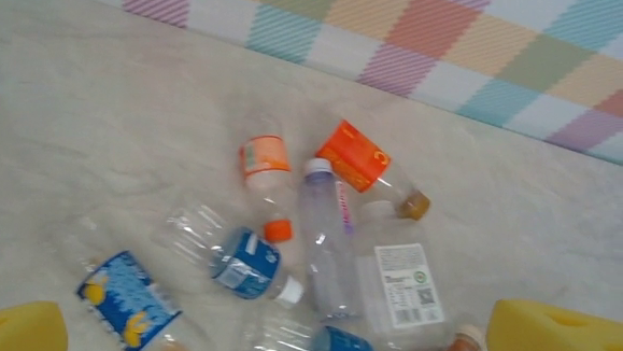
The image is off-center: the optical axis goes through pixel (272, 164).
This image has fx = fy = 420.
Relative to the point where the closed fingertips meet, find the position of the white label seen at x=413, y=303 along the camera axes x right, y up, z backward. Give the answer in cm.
[14.5, -10.9, -34.2]
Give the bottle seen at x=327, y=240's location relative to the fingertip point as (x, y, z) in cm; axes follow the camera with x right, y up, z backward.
[5.8, -4.6, -35.7]
